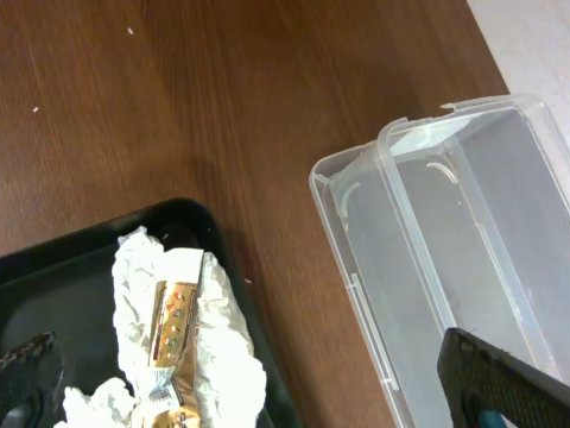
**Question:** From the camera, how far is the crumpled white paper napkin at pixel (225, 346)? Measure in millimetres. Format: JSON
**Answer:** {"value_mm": 272}

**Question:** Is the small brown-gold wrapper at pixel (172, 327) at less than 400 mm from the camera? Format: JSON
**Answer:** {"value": true}

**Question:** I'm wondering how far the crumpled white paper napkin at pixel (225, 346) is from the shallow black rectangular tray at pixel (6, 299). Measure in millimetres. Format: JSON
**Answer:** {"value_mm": 154}

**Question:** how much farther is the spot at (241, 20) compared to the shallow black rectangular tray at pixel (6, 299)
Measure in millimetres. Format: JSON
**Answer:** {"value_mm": 135}

